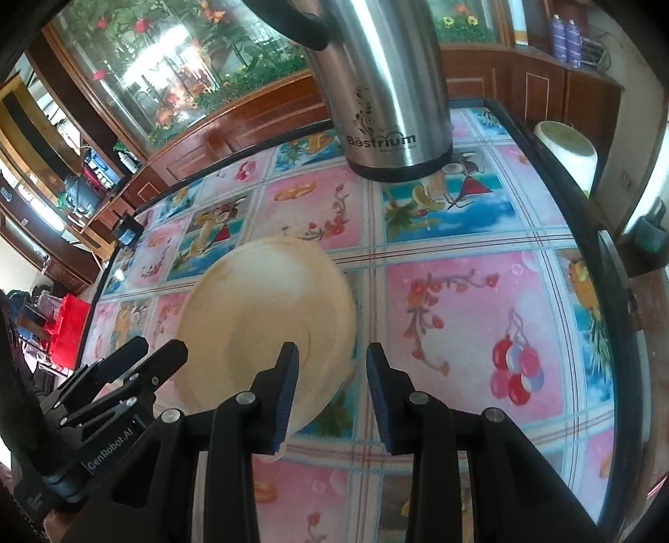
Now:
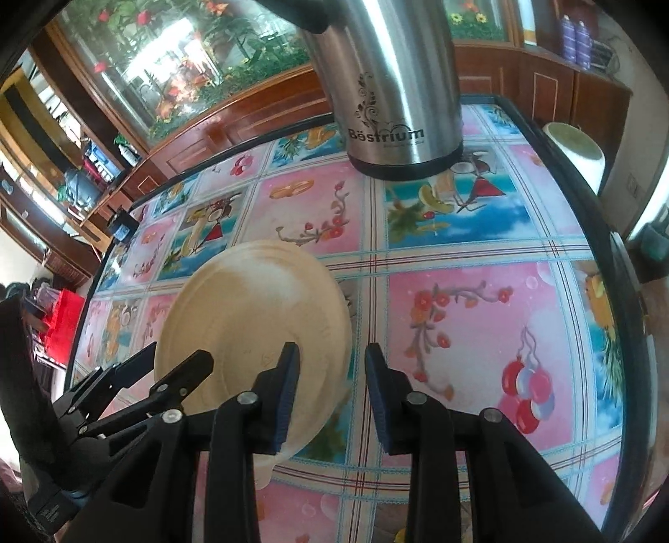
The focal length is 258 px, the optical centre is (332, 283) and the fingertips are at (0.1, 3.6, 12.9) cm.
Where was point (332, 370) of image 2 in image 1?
[337, 354]
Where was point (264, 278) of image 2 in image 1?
[274, 271]
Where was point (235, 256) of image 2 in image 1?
[247, 252]
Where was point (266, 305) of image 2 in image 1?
[276, 297]
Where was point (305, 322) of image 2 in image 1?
[312, 310]
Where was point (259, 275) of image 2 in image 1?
[269, 268]
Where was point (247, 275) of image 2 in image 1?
[258, 269]
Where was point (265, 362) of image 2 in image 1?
[274, 353]
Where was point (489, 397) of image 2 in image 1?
[482, 372]
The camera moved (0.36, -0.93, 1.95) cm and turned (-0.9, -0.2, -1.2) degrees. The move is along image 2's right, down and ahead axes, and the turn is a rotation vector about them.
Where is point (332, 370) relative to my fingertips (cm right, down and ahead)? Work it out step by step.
Same point in image 1: (337, 354)
Lens distortion: too large to triangulate
Estimated depth ≈ 10.8 cm
Right of the camera ≈ 0.0 cm
Down from the camera ≈ 3.8 cm
Offset = (right, down, depth) - fingertips = (0.0, 3.8, 10.8) - (0.1, 3.6, 12.9) = (-0.1, 0.2, -2.1) cm
Between the fingers? yes
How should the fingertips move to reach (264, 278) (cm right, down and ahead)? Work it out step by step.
Same point in image 1: (274, 271)
Lens distortion: small
Without the rotation = (274, 271) rotated by (0.9, 0.2, 1.2) degrees = (275, 266)
Disparity in y = 266 - 278 = -12 px
Pixels from centre = 266 - 283 = -17 px
Depth = (focal length × move down - pixels from centre × move ahead) / disparity = (258 × (-0.93) - (-17) × 1.95) / (-12) = (-239.94 - (-33.15)) / (-12) = -206.79 / (-12) = 17.2 cm
Right of the camera = (x - centre x) × depth / focal length = (264 - 332) × 17.2 / 258 = -4.5 cm
Down from the camera = (y - centre y) × depth / focal length = (278 - 283) × 17.2 / 258 = -0.3 cm
Offset = (right, down, depth) - fingertips = (-4.5, -0.3, 17.2) - (0.1, 3.6, 12.9) = (-4.6, -3.9, 4.3) cm
Between the fingers? no
